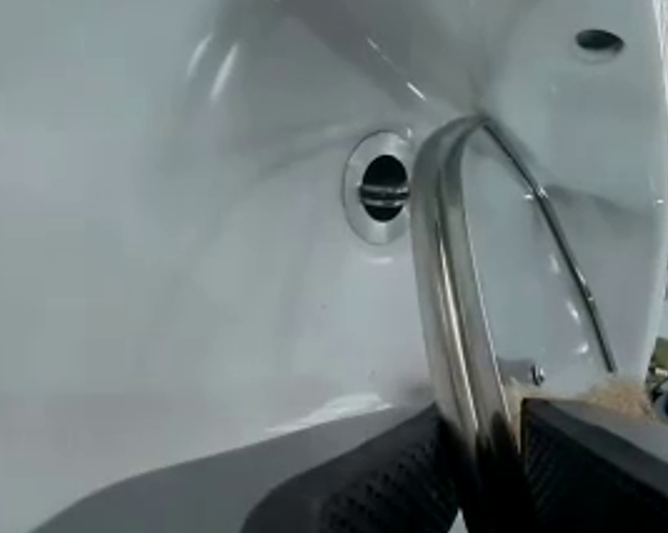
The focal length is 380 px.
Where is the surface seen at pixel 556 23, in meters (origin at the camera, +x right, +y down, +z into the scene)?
(0.081, -0.098, 0.113)

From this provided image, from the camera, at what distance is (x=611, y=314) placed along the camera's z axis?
29.1 centimetres

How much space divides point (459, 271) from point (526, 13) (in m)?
0.108

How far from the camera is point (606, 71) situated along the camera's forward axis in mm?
125

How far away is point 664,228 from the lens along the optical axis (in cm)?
26.2

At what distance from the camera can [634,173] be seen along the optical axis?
0.678 feet

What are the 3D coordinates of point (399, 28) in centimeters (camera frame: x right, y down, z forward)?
(2.2, -10.3, 14.7)

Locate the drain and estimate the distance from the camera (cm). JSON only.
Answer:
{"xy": [381, 183], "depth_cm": 18.8}

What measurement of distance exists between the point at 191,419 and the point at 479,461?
0.347ft

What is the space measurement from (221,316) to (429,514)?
0.098 metres

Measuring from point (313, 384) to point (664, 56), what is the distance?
223 millimetres

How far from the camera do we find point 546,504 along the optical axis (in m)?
0.079

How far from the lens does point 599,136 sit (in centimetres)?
17.6

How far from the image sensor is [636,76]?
0.394 feet

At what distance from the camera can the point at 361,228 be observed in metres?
0.186

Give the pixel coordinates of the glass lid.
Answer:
[449,301]

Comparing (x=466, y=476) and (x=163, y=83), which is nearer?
(x=466, y=476)

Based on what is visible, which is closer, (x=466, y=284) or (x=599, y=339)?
(x=466, y=284)

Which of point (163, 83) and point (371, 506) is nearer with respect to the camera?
point (371, 506)
